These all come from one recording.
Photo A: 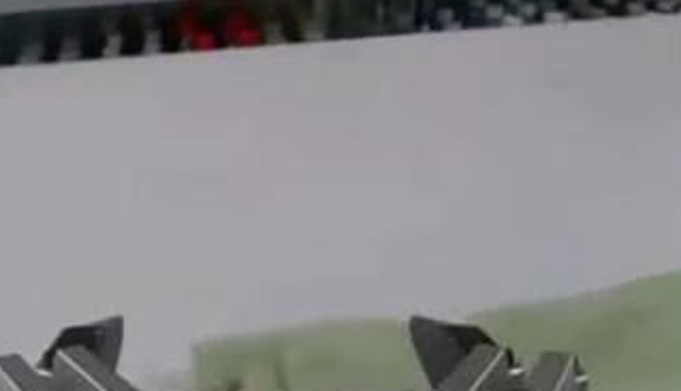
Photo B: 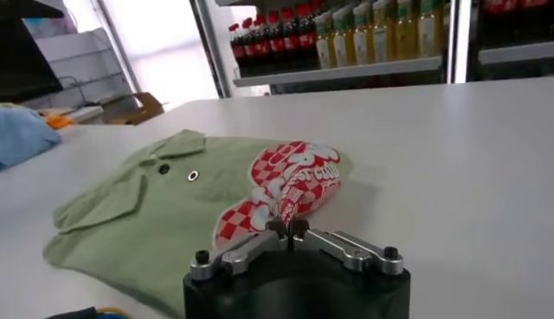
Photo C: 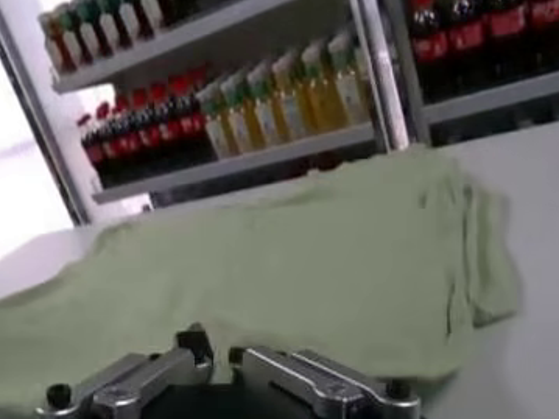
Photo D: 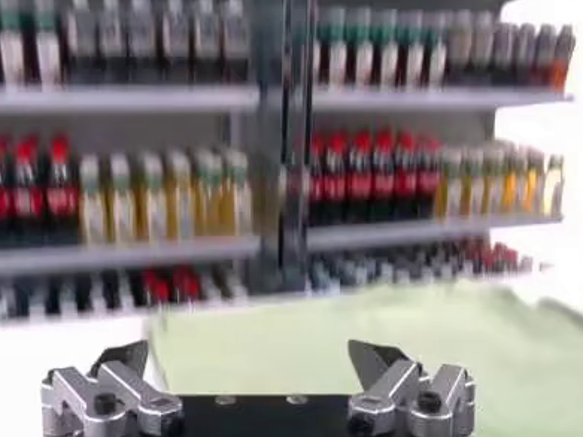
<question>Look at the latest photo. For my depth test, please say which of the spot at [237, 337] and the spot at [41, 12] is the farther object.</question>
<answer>spot at [41, 12]</answer>
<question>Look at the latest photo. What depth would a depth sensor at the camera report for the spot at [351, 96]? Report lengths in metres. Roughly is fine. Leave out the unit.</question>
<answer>1.12</answer>
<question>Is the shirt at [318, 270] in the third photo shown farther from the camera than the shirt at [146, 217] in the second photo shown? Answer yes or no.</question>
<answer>Yes</answer>
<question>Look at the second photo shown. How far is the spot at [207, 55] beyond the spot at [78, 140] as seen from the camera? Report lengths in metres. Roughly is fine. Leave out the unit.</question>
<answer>0.55</answer>
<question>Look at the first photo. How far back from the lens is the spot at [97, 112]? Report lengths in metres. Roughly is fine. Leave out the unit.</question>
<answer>0.51</answer>
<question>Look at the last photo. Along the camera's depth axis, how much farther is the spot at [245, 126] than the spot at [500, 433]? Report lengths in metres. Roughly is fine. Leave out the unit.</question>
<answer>0.83</answer>
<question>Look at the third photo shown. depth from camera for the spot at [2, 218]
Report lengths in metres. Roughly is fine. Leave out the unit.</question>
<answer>2.70</answer>
